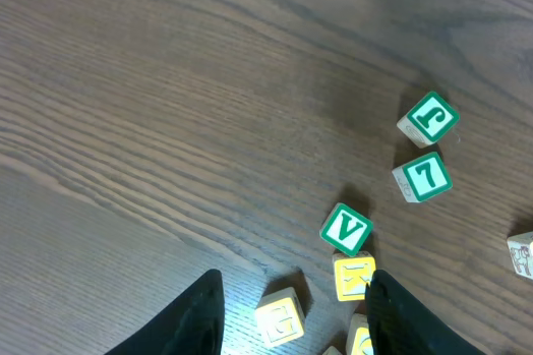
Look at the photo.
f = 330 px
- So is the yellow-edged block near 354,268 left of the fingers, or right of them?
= right
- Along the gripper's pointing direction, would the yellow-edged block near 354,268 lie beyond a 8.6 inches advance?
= no
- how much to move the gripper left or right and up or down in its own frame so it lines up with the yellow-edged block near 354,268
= right: 1.8 inches, down: 3.9 inches
